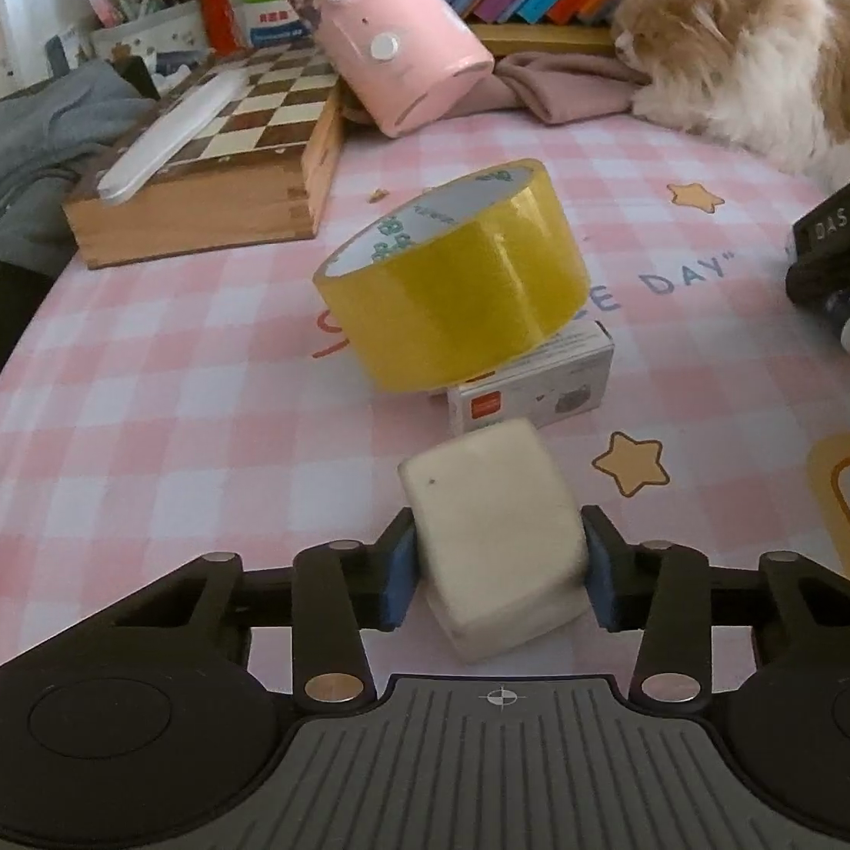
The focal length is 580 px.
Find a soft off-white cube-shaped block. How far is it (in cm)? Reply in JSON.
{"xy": [495, 528], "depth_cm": 12.7}
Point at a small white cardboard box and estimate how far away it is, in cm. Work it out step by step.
Location: (534, 389)
Endpoints: (457, 434), (613, 347)
Size in the image = sqrt((613 - 457)^2 + (434 - 347)^2) = 179 px
Physical size ≈ 5.8 cm
Distance = focal length * physical size / size in the image = 580 * 5.8 / 179 = 18.8 cm
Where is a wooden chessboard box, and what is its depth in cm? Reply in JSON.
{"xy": [211, 158], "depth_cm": 24.8}
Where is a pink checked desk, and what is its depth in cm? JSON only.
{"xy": [157, 435], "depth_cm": 19.0}
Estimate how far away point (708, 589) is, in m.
0.08
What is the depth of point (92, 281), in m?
0.26
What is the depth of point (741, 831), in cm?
3.7
